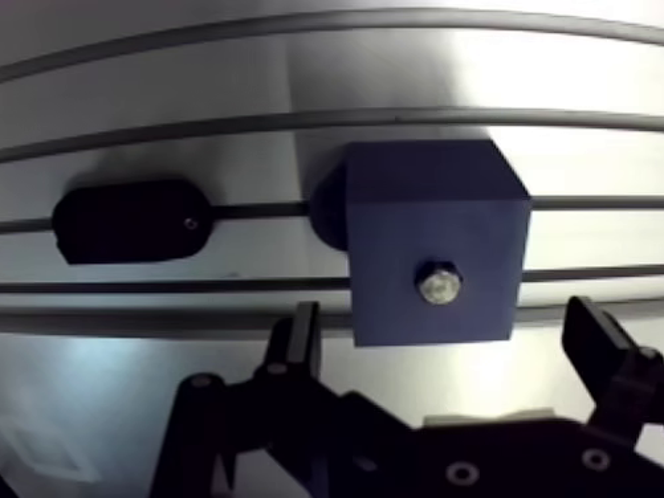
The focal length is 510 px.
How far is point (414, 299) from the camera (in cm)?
22.0
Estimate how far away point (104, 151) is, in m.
0.255
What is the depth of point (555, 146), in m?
0.252
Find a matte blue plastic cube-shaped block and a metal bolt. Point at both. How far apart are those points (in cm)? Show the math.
Matte blue plastic cube-shaped block: pixel (436, 196), depth ≈ 19.8 cm
Metal bolt: pixel (436, 277), depth ≈ 20.6 cm
Difference across the image ≈ 3.2 cm
Depth difference = 20.6 - 19.8 = 0.8 cm
Distance = sqrt(difference across the image^2 + depth difference^2) = sqrt(3.2^2 + 0.8^2) = 3.3 cm
